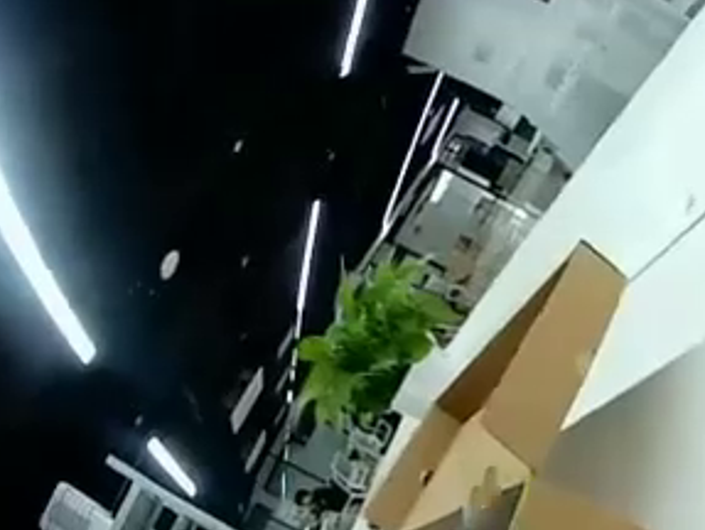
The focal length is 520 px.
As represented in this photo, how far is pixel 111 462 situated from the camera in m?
2.354

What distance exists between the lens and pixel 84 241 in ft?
8.754

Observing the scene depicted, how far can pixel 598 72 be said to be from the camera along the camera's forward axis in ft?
3.247

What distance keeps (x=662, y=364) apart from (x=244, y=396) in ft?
17.638

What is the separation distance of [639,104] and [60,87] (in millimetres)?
2261

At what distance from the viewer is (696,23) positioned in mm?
678

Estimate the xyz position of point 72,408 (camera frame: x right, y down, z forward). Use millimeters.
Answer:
(-1918, 829, 3028)

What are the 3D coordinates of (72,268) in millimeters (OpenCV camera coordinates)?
(-1594, -73, 2653)

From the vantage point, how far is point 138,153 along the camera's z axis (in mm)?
2786

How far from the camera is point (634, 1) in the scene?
0.834 metres

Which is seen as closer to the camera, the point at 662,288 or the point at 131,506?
the point at 662,288

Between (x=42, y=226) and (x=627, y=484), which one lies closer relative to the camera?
(x=627, y=484)

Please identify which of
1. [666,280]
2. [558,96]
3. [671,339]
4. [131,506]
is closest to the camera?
[671,339]

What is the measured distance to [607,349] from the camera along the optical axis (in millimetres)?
428

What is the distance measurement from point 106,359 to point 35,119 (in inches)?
72.97

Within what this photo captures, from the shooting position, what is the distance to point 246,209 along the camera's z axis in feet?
14.182

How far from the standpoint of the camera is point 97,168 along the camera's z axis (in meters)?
2.519

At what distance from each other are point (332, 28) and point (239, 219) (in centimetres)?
177.6

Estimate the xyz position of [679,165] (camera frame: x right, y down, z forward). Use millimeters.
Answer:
(341, -129, 476)

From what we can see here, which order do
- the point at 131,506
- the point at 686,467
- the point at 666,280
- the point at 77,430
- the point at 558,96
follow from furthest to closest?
the point at 77,430 → the point at 131,506 → the point at 558,96 → the point at 666,280 → the point at 686,467

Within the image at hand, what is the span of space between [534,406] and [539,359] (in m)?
0.026

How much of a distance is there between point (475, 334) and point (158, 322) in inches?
119.89
